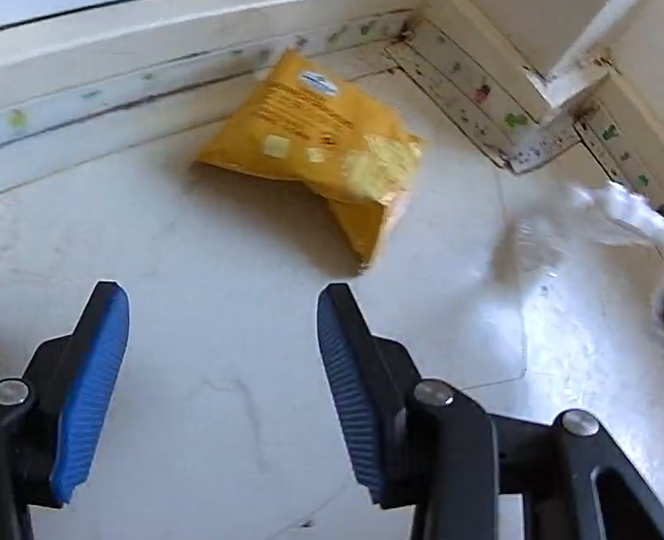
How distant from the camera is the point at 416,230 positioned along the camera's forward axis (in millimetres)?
219

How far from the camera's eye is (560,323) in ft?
0.775

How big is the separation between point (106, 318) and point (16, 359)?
0.191 feet

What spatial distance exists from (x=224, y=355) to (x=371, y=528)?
76 millimetres

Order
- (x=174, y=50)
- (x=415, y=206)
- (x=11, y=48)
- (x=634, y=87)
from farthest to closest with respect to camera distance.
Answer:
(x=634, y=87) > (x=415, y=206) > (x=174, y=50) > (x=11, y=48)

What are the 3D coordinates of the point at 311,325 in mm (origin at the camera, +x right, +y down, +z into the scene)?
(-6, 19, 177)

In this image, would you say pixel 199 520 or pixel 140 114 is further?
pixel 140 114

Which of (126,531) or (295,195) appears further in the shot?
(295,195)

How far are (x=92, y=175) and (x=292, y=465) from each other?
0.387 feet

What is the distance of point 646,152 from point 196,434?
0.357m

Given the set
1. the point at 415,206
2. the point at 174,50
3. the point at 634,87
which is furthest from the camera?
the point at 634,87

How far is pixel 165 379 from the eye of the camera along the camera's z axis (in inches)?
5.79

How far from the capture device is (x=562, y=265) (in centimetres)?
25.5

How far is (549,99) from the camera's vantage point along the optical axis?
0.246 metres

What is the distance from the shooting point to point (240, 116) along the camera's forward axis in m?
0.181

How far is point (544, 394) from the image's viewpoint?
210 millimetres

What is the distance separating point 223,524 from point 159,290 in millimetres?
76

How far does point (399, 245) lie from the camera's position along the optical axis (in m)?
0.211

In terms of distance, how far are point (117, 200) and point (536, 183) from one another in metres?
0.225

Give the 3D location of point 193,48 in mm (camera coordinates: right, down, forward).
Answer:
(-49, -80, 170)

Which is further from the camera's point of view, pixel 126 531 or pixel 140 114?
pixel 140 114

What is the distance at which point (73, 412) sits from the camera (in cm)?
7.1

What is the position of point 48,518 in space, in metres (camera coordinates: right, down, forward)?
(-0.071, 0.073, 0.114)
